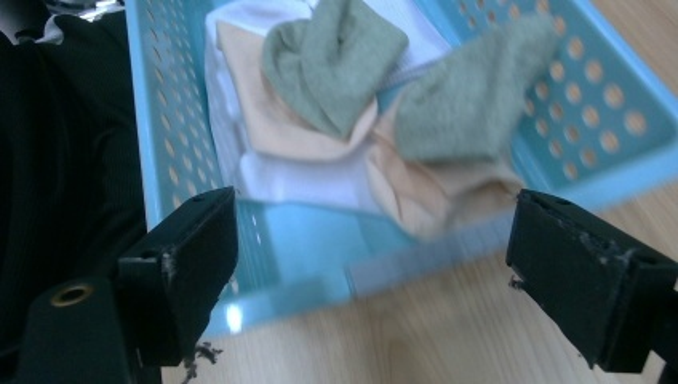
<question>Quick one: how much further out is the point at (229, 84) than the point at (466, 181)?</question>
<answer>2.2 inches.</answer>
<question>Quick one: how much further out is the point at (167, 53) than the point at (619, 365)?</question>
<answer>5.4 inches.</answer>
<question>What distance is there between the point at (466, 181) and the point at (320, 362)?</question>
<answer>4.8 inches.</answer>
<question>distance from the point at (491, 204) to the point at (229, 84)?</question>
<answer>7.2 inches.</answer>
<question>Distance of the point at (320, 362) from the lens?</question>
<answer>7.3 inches.</answer>
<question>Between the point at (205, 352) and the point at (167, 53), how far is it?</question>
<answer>6.7 inches.</answer>
